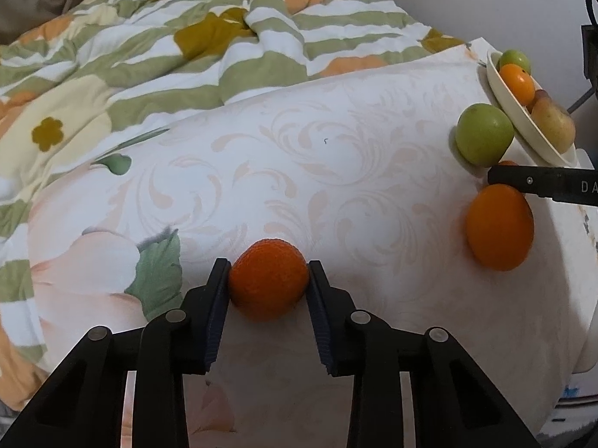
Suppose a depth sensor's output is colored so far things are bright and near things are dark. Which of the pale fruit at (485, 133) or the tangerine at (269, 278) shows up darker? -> The tangerine
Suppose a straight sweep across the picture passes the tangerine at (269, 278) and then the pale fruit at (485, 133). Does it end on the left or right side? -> Right
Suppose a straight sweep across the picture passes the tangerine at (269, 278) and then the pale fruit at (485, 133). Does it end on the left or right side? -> Right
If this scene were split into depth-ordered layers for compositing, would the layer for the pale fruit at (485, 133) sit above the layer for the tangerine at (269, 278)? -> No
